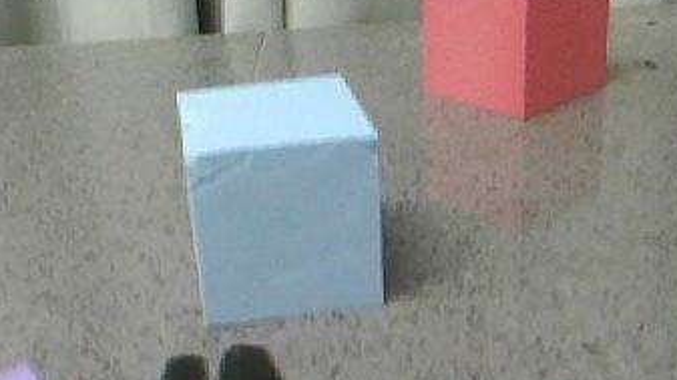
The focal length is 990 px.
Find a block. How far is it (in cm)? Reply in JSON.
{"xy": [282, 153], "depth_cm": 30.4}
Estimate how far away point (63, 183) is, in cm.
44.1
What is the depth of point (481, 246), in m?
0.353
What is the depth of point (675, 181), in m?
0.383
